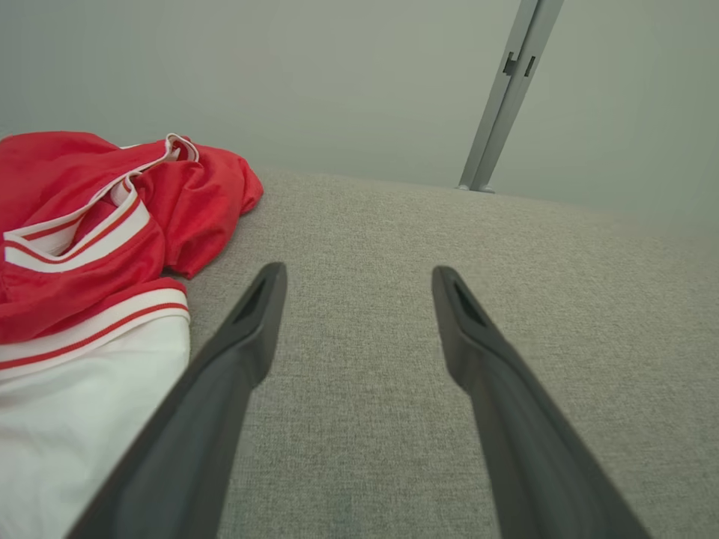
Q: Compare the depth of pixel <13, 305> and pixel <233, 254>; which is closer to the camera? Reply in plain English.
A: The nearer one is pixel <13, 305>.
Q: Need depth of pixel <126, 475> from the camera. Reply in plain English.
A: 54 mm, roughly.
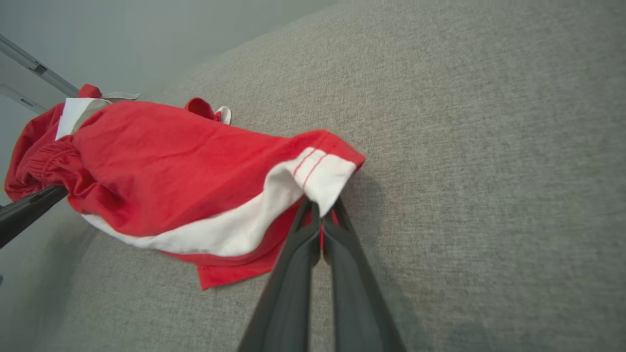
Q: Compare the depth of pixel <343, 50> and pixel <355, 87>; which is closer to the camera? Reply in plain English.
A: The nearer one is pixel <355, 87>.
Q: Need depth of pixel <284, 38> from the camera. Reply in plain English.
A: 245 mm, roughly.
